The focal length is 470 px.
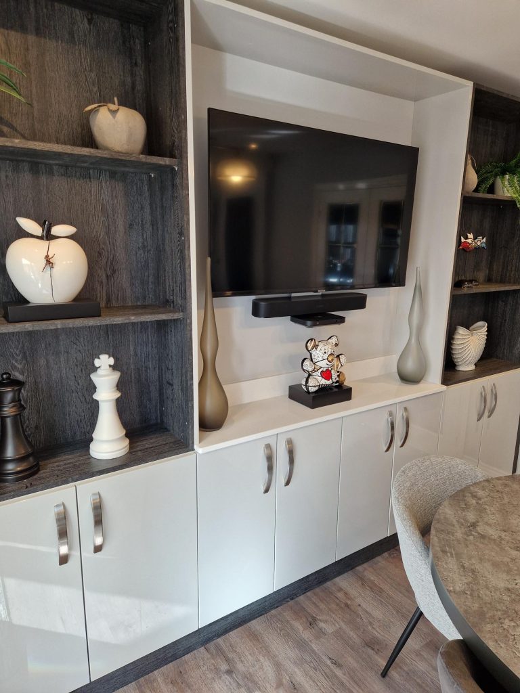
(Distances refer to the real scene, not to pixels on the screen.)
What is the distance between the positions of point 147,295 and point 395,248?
1277mm

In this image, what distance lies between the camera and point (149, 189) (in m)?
1.75

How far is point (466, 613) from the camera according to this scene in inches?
39.0

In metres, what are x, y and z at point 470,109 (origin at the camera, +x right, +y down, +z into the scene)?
(0.99, -1.12, 2.24)

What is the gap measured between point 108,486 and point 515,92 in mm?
2901

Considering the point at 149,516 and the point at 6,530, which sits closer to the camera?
the point at 6,530

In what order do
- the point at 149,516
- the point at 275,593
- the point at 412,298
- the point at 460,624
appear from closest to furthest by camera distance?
1. the point at 460,624
2. the point at 149,516
3. the point at 275,593
4. the point at 412,298

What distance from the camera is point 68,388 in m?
1.71

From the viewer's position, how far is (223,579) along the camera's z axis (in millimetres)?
1853

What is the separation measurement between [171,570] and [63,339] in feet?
3.00

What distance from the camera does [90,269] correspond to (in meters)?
1.70

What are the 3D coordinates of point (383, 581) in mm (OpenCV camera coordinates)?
(585, 1114, 2244)

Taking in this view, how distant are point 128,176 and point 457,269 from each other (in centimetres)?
204

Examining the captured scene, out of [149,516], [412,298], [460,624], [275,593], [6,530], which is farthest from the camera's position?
[412,298]

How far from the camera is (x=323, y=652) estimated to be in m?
1.86

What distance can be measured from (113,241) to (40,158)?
364 mm

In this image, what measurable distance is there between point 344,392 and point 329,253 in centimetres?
64

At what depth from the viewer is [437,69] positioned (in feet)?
7.50

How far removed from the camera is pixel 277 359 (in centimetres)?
228

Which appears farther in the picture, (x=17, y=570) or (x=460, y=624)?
(x=17, y=570)

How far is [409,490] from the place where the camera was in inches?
61.4

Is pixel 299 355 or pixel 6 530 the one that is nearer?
pixel 6 530

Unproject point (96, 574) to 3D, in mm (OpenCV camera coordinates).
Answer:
(-534, 744, 1549)
